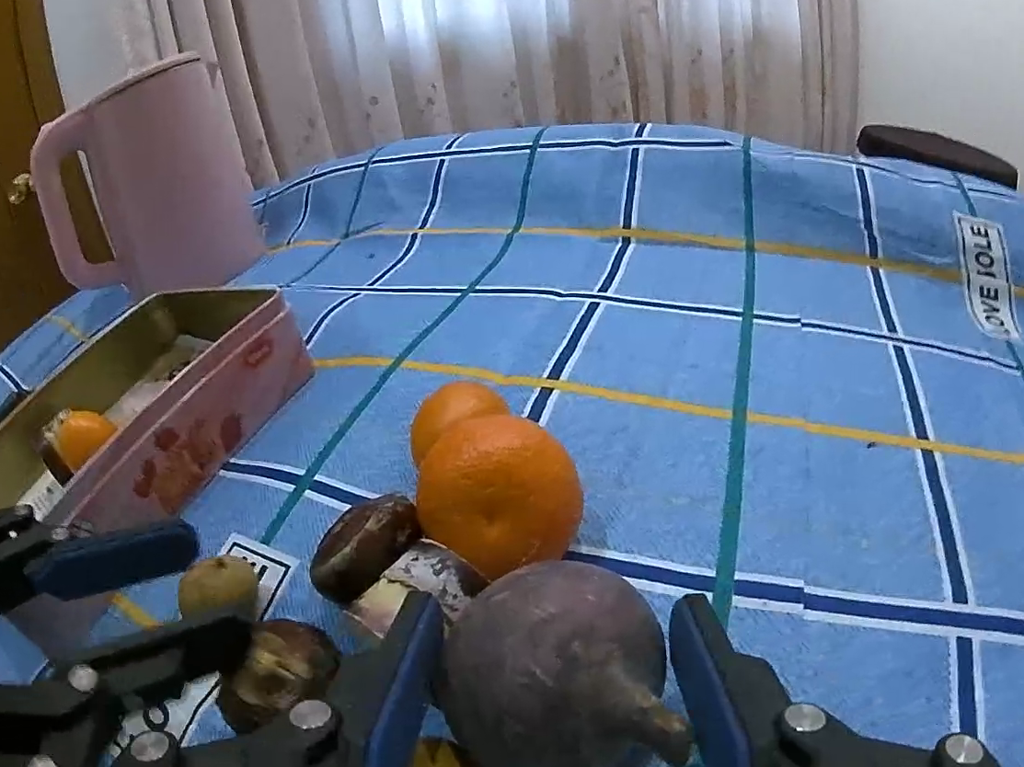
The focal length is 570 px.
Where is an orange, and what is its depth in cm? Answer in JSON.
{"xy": [498, 497], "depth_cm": 14.6}
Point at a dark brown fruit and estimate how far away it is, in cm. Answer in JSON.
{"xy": [293, 659], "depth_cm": 12.7}
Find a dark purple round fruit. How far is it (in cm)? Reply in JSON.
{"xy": [554, 659], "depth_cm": 9.9}
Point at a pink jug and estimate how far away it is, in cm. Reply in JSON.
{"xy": [160, 144], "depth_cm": 32.0}
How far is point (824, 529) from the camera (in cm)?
16.3
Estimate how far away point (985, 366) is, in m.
0.21
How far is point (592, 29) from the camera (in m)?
1.08
